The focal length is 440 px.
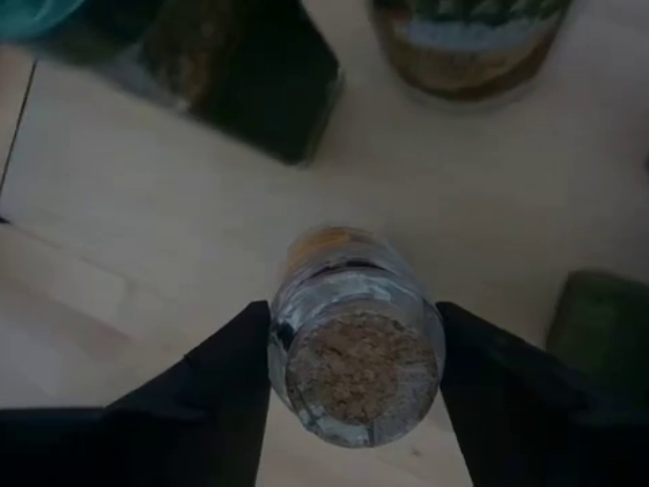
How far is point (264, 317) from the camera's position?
0.094 metres

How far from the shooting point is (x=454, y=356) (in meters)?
0.091

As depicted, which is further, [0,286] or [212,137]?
[0,286]

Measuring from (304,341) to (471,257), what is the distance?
91 mm

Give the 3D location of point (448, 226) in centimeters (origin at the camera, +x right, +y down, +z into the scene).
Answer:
(4.3, -0.6, 15.4)

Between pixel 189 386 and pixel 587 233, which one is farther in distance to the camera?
pixel 587 233

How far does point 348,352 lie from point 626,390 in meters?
0.107

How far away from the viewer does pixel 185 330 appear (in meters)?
0.347

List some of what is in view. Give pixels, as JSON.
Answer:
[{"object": "small clear glass spice jar", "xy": [354, 348]}]

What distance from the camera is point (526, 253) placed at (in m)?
0.146

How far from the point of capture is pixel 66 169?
0.652 feet

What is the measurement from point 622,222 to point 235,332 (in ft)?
0.407

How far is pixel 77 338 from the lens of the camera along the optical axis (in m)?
0.379

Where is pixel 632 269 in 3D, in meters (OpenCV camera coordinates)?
(0.095, 0.008, 0.137)

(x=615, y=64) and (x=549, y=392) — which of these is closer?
(x=549, y=392)

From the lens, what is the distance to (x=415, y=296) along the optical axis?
3.47 inches

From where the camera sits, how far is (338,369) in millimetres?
80

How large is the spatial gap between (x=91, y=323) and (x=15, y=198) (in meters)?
0.198
